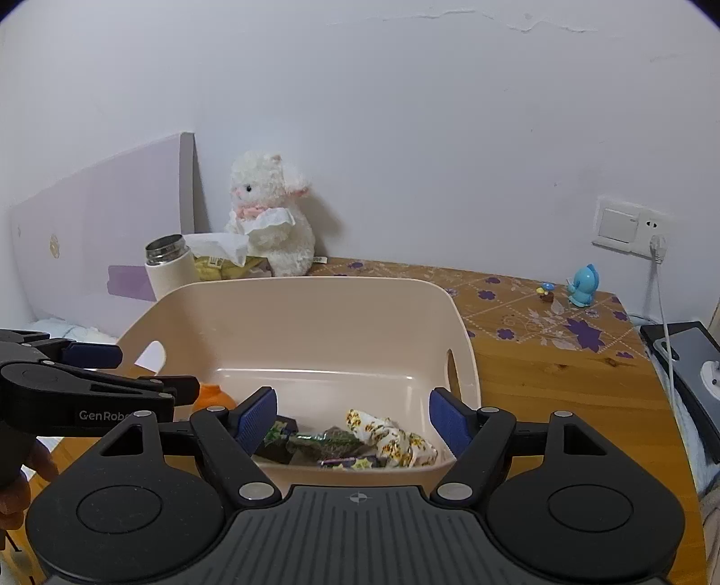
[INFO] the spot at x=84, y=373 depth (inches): 4.9
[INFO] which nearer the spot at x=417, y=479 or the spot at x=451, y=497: spot at x=451, y=497
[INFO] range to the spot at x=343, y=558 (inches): 1.6
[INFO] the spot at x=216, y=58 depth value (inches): 18.8
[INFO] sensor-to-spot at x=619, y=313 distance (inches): 17.6
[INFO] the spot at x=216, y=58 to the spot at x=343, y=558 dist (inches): 29.6
